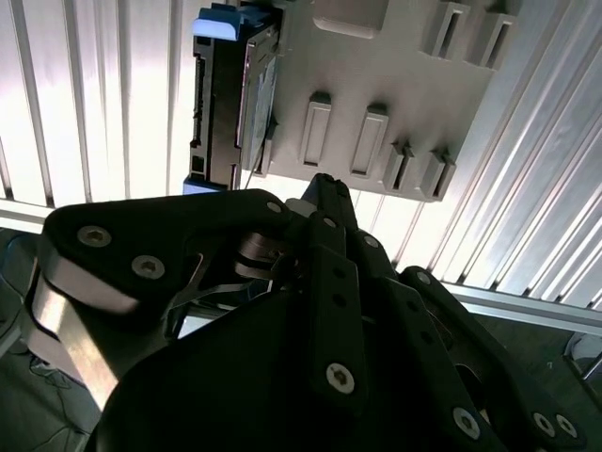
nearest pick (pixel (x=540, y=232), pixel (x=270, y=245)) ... Pixel (x=270, y=245).
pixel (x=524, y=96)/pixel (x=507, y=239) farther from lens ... Pixel (x=507, y=239).
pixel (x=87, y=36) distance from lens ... 11 inches.
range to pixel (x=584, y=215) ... 14 inches.
